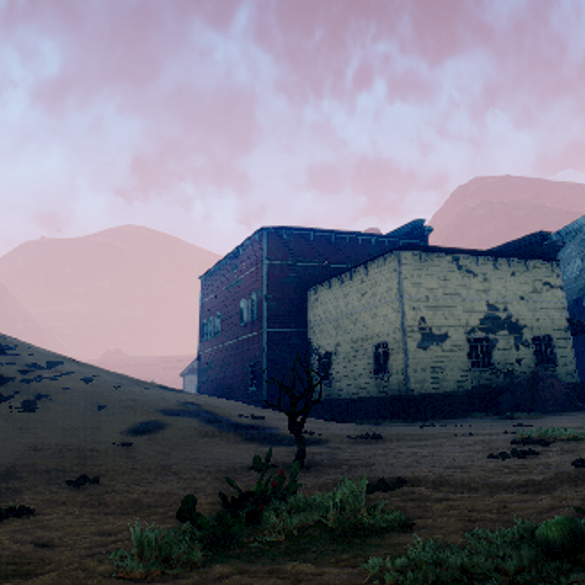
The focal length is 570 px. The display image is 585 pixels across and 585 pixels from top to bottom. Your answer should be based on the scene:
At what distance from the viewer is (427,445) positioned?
12.7 meters

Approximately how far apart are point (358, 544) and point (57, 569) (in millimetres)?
2439

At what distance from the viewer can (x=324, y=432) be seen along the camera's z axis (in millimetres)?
16093

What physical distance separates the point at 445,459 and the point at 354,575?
20.1 ft

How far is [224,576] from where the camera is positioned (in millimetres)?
4671

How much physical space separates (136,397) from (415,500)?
529 inches

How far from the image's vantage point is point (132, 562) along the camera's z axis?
508cm

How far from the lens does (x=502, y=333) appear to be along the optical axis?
26.2 metres

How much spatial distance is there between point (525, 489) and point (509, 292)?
21737 millimetres

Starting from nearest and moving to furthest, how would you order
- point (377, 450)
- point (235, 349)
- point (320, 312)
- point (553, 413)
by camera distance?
point (377, 450) → point (553, 413) → point (320, 312) → point (235, 349)

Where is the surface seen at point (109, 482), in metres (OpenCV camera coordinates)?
(-2.92, 3.07, 10.91)

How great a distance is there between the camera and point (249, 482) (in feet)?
30.6

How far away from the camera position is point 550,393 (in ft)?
73.3

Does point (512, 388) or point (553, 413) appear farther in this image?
point (512, 388)

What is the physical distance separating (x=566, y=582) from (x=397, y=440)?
430 inches

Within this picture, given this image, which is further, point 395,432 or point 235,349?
point 235,349

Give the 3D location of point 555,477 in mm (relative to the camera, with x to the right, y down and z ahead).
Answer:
(3359, 2312, 7217)

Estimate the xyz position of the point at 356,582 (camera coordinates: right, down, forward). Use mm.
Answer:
(475, 1883, 4136)

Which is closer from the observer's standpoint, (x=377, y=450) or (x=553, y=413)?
(x=377, y=450)

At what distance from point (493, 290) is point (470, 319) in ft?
6.82

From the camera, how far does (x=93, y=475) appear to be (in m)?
11.8

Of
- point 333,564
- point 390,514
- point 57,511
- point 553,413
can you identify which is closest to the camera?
point 333,564

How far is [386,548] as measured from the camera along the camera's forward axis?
489cm
